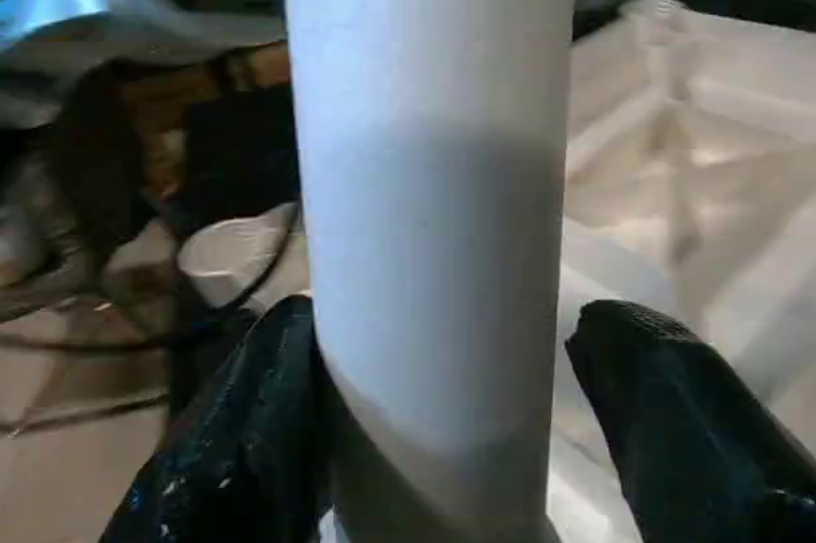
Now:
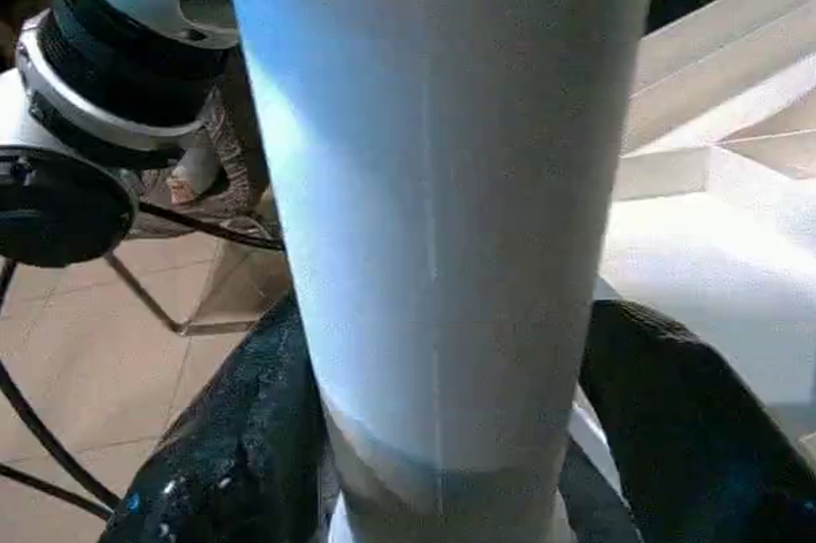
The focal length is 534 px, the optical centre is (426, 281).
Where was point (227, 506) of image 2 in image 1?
on the gripper
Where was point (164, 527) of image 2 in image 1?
on the gripper
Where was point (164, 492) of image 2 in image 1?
on the gripper
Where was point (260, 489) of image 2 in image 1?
on the gripper
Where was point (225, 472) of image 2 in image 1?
on the gripper
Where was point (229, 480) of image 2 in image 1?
on the gripper
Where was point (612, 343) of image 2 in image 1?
on the gripper
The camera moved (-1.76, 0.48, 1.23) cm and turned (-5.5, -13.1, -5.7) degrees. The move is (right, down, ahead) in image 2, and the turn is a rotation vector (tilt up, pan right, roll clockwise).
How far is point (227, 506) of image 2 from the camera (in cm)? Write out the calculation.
Same point in image 1: it moves with the camera, so can't triangulate
Depth ≈ 6.0 cm
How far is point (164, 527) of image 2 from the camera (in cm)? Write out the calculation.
Same point in image 1: it moves with the camera, so can't triangulate
Depth ≈ 5.6 cm
